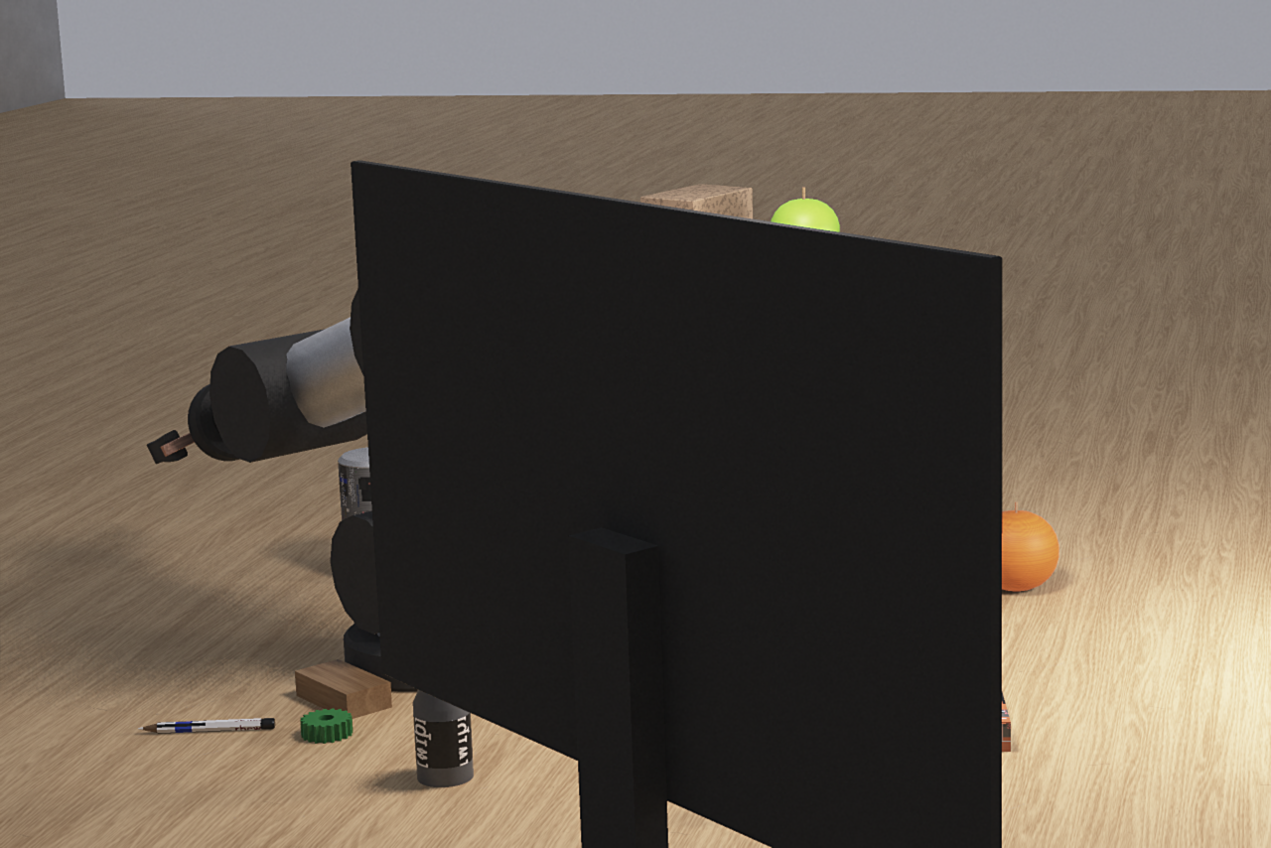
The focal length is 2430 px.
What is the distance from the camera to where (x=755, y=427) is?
52.68 inches

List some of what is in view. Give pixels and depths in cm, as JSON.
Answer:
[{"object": "bottle", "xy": [442, 742], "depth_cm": 180.5}, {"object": "gear", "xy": [326, 726], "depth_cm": 191.0}]

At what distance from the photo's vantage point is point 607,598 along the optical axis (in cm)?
143.1

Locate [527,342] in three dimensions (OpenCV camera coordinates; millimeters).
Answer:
(-66, -50, 1496)

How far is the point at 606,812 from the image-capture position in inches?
57.88

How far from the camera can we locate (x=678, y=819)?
5.705 ft

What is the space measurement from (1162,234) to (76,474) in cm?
206.7

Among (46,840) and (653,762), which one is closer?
(653,762)

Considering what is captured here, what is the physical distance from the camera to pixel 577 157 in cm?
537.9

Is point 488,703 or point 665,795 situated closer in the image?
point 665,795

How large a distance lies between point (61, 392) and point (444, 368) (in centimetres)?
173.9

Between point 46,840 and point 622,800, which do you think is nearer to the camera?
point 622,800

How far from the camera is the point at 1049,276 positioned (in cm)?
377.0

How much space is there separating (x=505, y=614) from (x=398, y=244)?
252mm

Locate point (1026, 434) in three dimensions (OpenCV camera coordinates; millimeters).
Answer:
(450, 12, 2801)

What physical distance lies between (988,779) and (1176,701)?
742mm

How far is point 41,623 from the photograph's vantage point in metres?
2.237

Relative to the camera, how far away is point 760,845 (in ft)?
5.543
